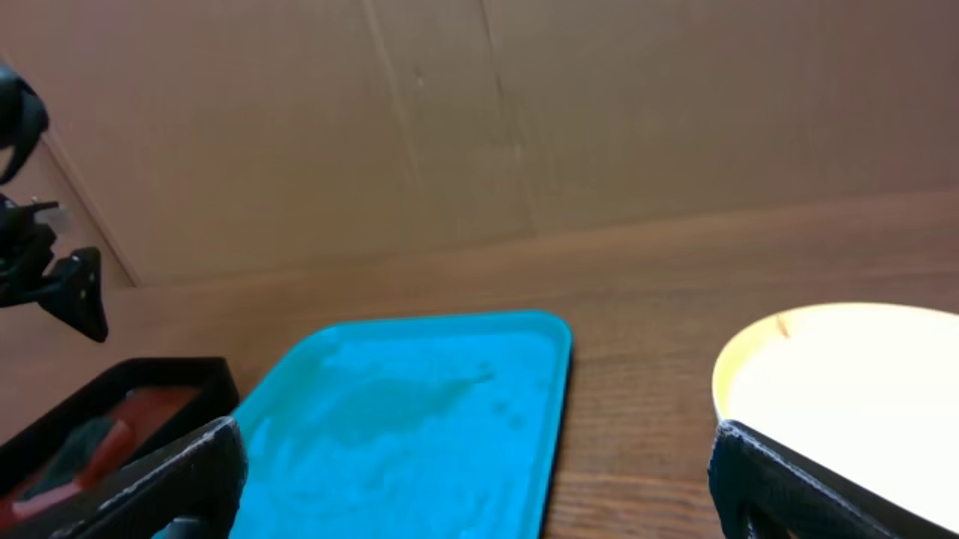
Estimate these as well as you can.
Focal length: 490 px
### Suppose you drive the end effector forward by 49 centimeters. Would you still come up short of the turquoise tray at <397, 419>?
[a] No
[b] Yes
[a]

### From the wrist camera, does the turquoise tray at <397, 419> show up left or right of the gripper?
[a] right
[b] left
[b]

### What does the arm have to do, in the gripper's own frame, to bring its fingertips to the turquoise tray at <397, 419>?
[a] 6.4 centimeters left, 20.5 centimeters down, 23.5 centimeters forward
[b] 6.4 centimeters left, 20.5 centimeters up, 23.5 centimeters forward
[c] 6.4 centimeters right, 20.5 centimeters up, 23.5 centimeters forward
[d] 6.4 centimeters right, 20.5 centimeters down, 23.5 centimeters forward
[a]

